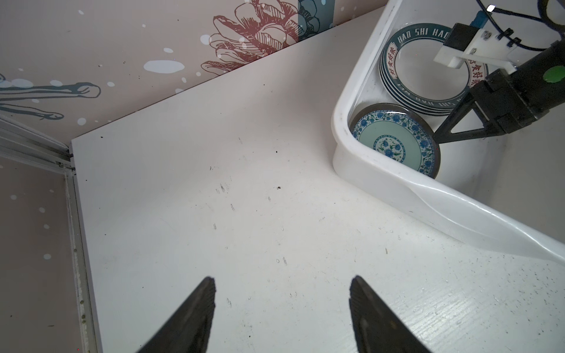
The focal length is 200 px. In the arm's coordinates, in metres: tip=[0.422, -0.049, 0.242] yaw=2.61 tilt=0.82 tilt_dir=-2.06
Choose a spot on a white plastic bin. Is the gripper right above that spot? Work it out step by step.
White plastic bin: at (501, 175)
Where the gripper would land: (286, 261)
Offset right in the picture ~ 0.359 m
Offset up in the picture ~ 0.121 m
Picture right, in the arm's axes = (cos(yaw), sin(yaw)) = (cos(2.61), sin(2.61)) = (-0.862, 0.507)
Picture up, in the arm's axes = (-sin(yaw), cos(yaw)) = (-0.507, -0.862)
Move = offset right * picture right + offset up * picture up = 0.359 * (-0.862, 0.507) + 0.121 * (-0.507, -0.862) = (-0.371, 0.078) m
New position = tip + move = (0.422, -0.049) + (-0.371, 0.078) = (0.051, 0.029) m
Length of the move = sqrt((-0.371)**2 + 0.078**2) = 0.379 m
Lined up (within 0.02 m)? 0.379 >= 0.02, so no
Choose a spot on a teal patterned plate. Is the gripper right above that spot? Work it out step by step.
Teal patterned plate: at (385, 126)
Where the gripper would land: (286, 261)
Offset right in the picture ~ 0.177 m
Offset up in the picture ~ 0.203 m
Picture right, in the arm's axes = (cos(yaw), sin(yaw)) = (cos(2.61), sin(2.61)) = (-0.862, 0.507)
Picture up, in the arm's axes = (-sin(yaw), cos(yaw)) = (-0.507, -0.862)
Move = offset right * picture right + offset up * picture up = 0.177 * (-0.862, 0.507) + 0.203 * (-0.507, -0.862) = (-0.255, -0.085) m
New position = tip + move = (0.422, -0.049) + (-0.255, -0.085) = (0.167, -0.134) m
Length of the move = sqrt((-0.255)**2 + (-0.085)**2) = 0.269 m
Lined up (within 0.02 m)? 0.269 >= 0.02, so no
